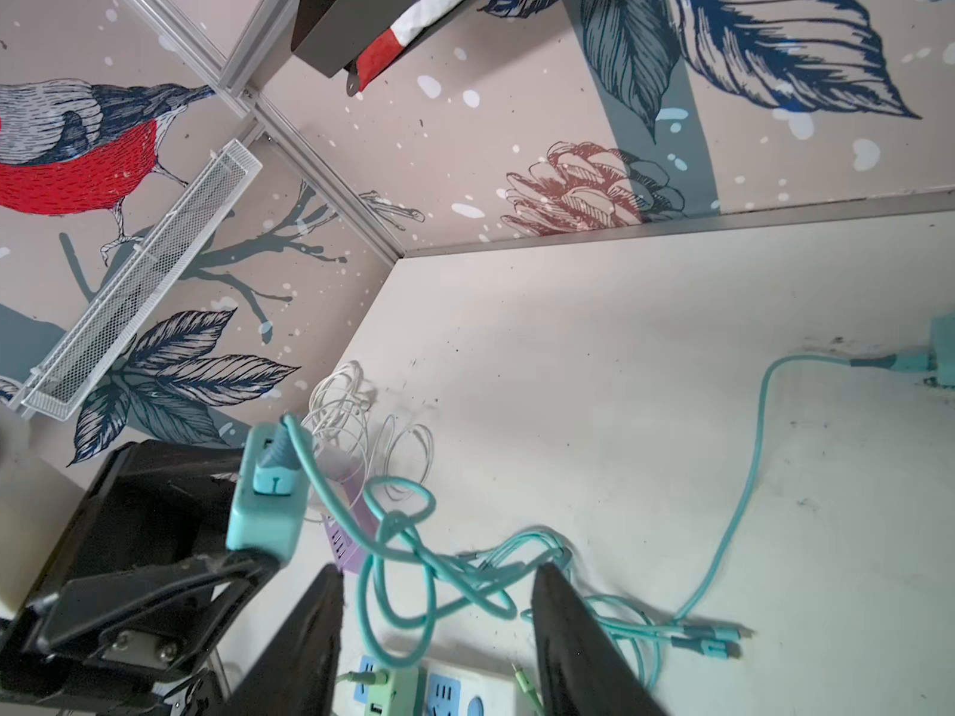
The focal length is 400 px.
If a robot cleared objects in order of distance from the camera, nearest first, would the power strip located at 462,692 be cleared before the teal plug located at 271,496? no
Pushing the power strip located at 462,692 away from the teal plug located at 271,496: right or left, camera view? right
In a per-half count of items, which half's total, right or left, does the teal plug located at 271,496 add to? left
Would a student be correct in claiming the camera is closer to the teal plug located at 271,496 than to the power strip located at 462,692? yes
Which side of the photo, top or bottom, should a crop start from so that the power strip located at 462,692 disappears before the teal plug located at 271,496? bottom
